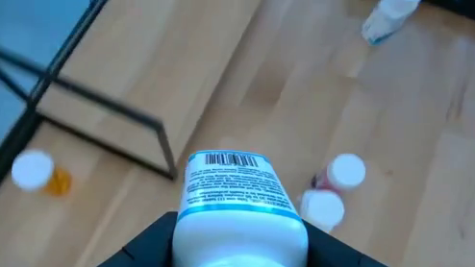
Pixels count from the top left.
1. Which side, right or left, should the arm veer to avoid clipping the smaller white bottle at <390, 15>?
left
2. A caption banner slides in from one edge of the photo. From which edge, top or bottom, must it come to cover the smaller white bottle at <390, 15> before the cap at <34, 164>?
top
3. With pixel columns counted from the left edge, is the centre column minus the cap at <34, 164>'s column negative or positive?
positive
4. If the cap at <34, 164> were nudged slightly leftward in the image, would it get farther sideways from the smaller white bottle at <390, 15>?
yes
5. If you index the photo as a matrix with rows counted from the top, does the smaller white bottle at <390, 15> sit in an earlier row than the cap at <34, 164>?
yes
